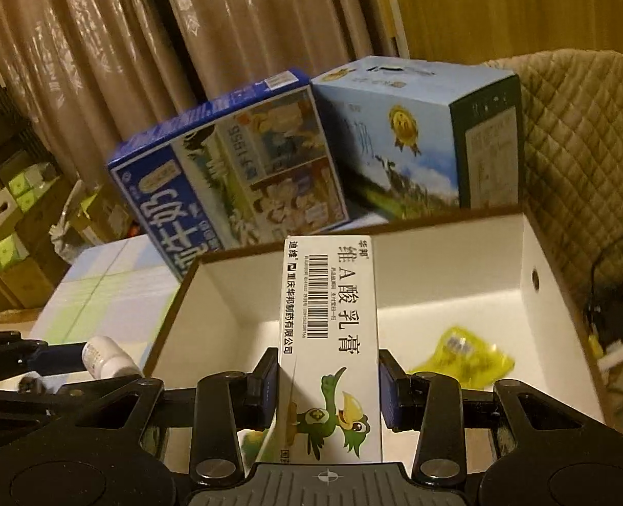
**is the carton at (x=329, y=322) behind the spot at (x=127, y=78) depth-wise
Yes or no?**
No

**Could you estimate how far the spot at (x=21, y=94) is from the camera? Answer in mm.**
1488

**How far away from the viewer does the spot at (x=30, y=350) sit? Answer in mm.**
185

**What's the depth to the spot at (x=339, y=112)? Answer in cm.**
48.5

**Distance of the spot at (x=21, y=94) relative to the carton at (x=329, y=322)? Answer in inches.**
88.6

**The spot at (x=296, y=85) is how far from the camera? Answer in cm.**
43.2

